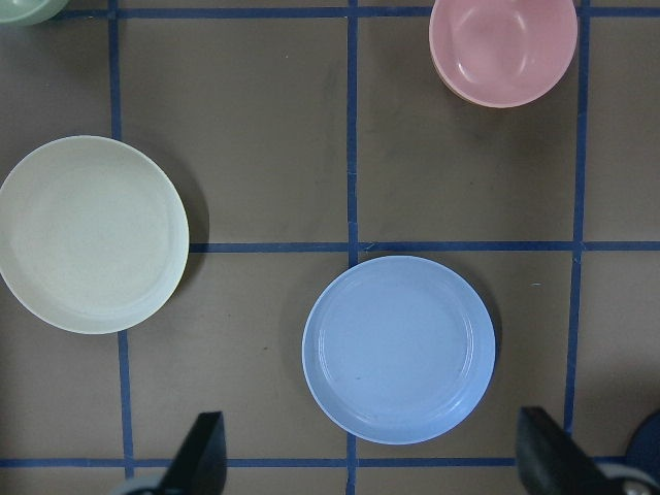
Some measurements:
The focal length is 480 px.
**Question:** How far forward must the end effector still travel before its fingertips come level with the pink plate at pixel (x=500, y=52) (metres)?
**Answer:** 0.350

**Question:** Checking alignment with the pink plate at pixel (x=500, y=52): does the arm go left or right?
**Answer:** right

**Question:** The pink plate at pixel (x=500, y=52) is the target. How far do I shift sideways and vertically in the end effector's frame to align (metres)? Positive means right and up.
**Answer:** (0.157, 0.218)

